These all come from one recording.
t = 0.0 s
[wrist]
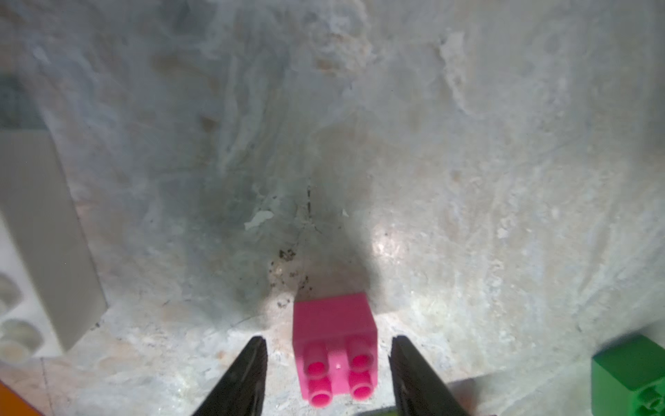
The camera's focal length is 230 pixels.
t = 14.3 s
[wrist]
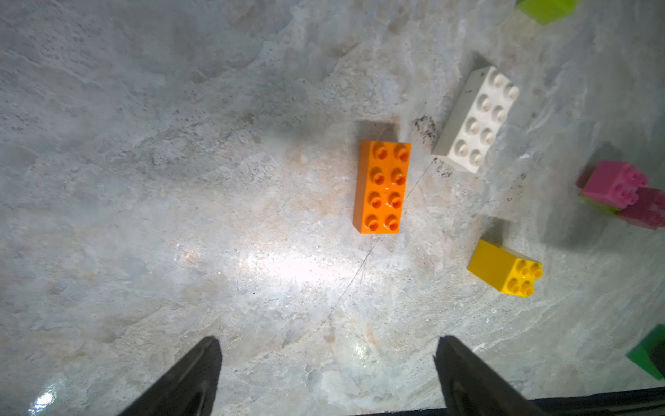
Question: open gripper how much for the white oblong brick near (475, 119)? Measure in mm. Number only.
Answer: 37

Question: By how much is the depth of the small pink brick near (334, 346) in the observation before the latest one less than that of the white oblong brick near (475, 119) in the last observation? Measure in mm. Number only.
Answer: 78

